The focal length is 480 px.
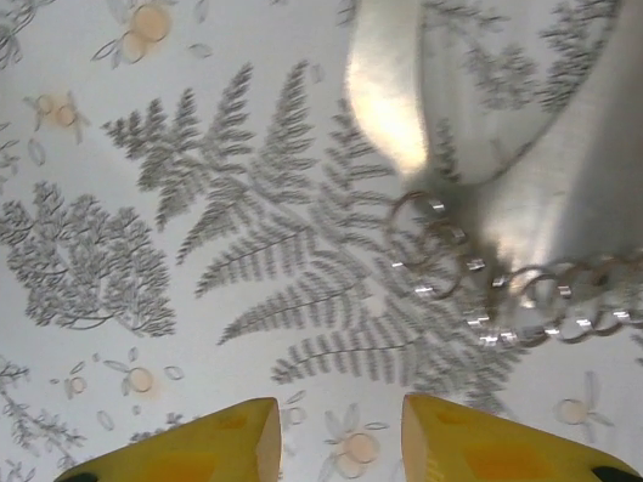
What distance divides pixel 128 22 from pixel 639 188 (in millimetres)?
166

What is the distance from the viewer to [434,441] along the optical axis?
0.231 ft

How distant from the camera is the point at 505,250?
5.53 inches

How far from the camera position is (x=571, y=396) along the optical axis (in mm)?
142

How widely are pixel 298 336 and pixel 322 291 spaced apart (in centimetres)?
1.8

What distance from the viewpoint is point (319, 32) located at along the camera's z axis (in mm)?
144

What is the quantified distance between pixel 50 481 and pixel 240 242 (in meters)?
0.124

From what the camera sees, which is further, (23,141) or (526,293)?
(23,141)

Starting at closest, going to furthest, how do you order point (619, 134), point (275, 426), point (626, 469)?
point (626, 469), point (275, 426), point (619, 134)

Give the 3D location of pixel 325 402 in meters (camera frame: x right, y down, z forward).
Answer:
(0.001, 0.054, 0.158)

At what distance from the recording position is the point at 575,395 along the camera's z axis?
142 mm

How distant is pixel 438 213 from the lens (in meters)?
0.143

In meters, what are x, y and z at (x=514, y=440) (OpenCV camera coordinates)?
(0.029, 0.030, 0.070)

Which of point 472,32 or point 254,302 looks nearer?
point 472,32

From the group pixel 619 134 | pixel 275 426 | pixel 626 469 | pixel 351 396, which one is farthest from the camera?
pixel 351 396

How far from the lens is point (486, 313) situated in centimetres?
14.4

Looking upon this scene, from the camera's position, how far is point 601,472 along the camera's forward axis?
61 mm

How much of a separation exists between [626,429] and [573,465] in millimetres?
100

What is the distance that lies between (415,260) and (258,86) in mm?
73

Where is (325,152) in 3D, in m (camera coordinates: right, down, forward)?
(0.001, -0.028, 0.148)

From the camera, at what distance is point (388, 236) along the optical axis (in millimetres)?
147

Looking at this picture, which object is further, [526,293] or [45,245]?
[45,245]

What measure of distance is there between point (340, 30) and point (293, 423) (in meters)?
0.128
